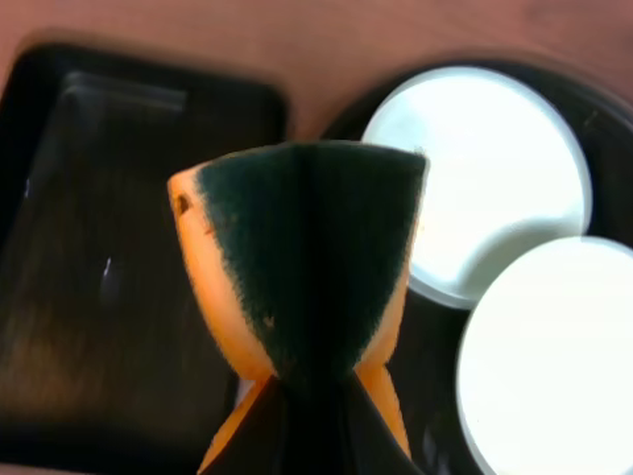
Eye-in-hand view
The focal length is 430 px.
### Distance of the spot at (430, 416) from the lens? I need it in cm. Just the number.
30.3

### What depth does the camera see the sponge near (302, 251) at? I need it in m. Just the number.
0.080

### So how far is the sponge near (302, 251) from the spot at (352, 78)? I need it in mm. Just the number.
314

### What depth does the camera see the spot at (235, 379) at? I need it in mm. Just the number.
291

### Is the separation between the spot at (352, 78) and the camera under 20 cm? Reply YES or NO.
NO

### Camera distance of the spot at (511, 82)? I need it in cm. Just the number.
35.8

